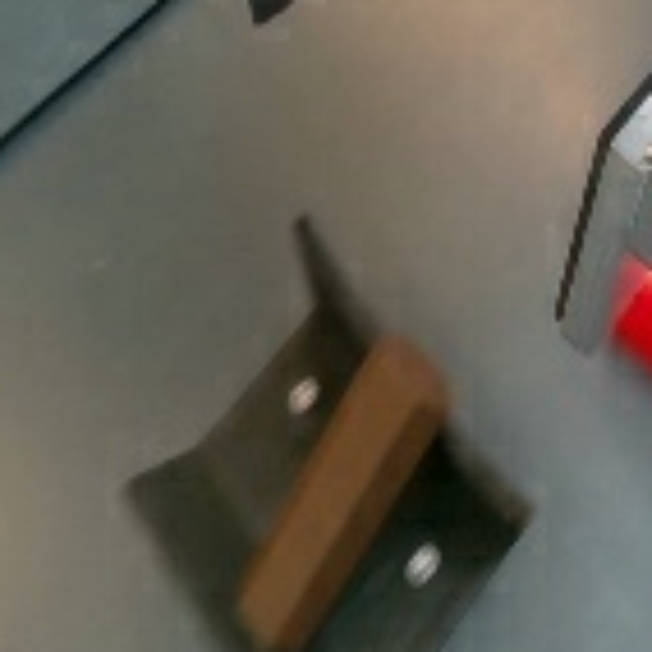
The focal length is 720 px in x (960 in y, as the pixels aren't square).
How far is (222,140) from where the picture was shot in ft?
1.24

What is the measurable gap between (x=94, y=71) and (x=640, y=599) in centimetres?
33.8

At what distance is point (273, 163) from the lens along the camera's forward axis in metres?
0.37

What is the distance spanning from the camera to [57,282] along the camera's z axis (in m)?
0.37

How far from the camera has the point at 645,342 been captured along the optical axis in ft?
1.02

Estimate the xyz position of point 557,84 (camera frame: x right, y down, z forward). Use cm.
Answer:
(12.3, -9.6, 36.6)

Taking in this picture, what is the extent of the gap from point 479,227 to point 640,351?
0.09m

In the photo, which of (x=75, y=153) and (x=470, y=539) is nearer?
(x=470, y=539)

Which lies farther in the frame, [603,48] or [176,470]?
[603,48]

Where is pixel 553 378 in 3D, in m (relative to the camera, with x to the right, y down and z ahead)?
(0.105, 0.018, 0.326)

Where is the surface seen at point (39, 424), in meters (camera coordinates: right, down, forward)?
(-0.133, 0.034, 0.348)

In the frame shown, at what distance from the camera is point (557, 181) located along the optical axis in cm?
35.1

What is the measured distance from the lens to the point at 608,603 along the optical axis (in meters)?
0.30

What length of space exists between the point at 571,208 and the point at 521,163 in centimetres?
3.1

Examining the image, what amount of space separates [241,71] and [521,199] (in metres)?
0.16

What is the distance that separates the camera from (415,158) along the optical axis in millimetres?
363

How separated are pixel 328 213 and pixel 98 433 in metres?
0.13

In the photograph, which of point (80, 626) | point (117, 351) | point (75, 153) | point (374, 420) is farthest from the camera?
point (75, 153)

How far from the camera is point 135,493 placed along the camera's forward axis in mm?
297

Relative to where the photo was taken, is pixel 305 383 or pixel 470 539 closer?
pixel 470 539

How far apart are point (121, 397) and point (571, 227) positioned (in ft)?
0.74

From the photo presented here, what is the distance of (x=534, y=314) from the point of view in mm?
335

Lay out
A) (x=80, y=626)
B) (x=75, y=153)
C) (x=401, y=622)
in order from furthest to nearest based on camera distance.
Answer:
(x=75, y=153)
(x=80, y=626)
(x=401, y=622)
